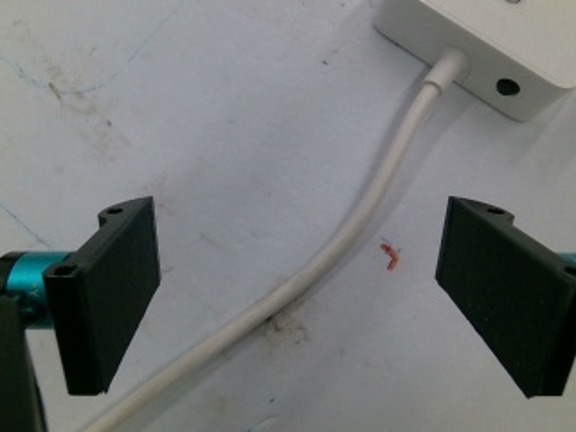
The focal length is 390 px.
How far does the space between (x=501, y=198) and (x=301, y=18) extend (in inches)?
4.87

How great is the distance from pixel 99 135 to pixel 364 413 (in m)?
0.168

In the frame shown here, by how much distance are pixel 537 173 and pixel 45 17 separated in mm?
246

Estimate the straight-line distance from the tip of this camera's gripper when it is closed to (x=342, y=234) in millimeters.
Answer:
57

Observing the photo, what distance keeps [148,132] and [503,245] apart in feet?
0.498

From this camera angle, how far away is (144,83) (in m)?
0.183

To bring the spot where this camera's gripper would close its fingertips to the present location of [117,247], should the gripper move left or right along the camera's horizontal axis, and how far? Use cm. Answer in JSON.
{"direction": "left", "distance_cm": 3.9}

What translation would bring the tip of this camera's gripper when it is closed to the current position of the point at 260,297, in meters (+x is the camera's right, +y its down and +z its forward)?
(-0.015, 0.027, 0.052)

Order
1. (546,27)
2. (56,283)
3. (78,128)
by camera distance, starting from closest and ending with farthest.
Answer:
(56,283) → (546,27) → (78,128)

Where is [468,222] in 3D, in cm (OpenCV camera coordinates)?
(4.4, 0.2, 9.9)

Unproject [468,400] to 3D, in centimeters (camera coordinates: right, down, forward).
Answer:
(7.2, 7.3, 15.9)

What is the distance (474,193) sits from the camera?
0.571 feet

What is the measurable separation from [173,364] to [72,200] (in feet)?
0.285

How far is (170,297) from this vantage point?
165mm

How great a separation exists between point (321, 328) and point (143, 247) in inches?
3.58

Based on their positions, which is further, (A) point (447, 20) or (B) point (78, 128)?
(B) point (78, 128)

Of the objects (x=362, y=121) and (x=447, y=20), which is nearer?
(x=447, y=20)

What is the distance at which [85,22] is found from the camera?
0.190 m

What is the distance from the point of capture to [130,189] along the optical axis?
17.4 cm

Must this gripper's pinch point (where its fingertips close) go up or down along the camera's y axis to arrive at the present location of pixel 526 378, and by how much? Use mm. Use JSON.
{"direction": "down", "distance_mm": 25}

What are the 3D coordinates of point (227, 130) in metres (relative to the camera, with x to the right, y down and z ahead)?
(-0.028, -0.039, 0.179)

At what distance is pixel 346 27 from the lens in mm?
189

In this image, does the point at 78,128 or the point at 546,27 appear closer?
the point at 546,27

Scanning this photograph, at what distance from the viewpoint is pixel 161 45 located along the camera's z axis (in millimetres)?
187

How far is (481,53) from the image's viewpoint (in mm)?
159

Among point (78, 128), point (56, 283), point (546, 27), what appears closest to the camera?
point (56, 283)

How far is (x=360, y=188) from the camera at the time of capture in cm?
17.4
